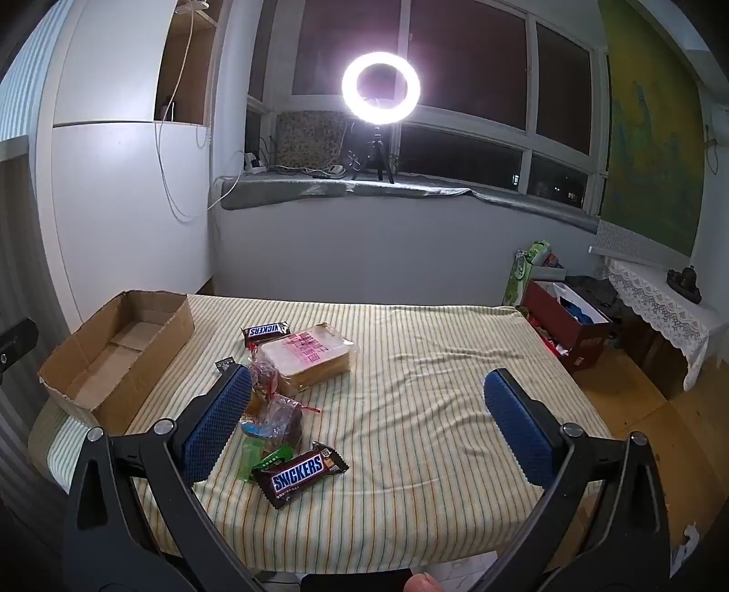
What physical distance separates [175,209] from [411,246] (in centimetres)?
71.7

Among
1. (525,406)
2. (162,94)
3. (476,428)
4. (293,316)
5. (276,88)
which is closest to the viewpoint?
(525,406)

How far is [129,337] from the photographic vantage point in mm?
337

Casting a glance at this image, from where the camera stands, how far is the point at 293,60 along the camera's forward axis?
3.724 ft

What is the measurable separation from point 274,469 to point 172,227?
66.2cm

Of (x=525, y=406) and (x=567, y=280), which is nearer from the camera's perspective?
(x=525, y=406)

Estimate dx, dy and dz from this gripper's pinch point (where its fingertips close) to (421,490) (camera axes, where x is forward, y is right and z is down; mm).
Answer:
(77, 50, 150)

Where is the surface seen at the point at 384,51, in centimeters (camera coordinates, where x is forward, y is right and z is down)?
(115.6, 10.7, -132.7)

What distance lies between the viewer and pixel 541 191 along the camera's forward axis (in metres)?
1.532

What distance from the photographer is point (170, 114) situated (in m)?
0.588

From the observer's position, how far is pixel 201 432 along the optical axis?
6.4 cm

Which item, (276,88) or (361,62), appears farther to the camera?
(276,88)

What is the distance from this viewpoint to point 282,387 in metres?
0.294

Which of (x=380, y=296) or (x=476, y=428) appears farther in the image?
(x=380, y=296)

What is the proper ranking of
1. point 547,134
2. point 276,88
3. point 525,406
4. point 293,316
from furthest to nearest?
point 547,134
point 276,88
point 293,316
point 525,406

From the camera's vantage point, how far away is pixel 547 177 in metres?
1.489

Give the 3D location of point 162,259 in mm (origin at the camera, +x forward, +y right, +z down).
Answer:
(571, -508, -71)

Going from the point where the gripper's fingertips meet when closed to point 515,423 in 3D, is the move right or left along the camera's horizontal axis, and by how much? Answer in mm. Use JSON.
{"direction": "right", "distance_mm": 49}

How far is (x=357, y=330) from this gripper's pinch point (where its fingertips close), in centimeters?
31.5

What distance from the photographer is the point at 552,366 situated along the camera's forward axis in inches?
14.18

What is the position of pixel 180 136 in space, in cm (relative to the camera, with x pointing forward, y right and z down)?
(53.9, -48.5, -39.7)

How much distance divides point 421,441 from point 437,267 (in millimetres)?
732

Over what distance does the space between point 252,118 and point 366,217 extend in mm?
885

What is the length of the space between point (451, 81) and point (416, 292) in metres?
1.286

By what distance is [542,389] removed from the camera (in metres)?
0.320

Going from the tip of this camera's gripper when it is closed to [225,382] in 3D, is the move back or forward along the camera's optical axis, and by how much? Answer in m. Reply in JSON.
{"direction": "back", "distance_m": 0.043}

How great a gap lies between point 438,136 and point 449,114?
0.154 metres
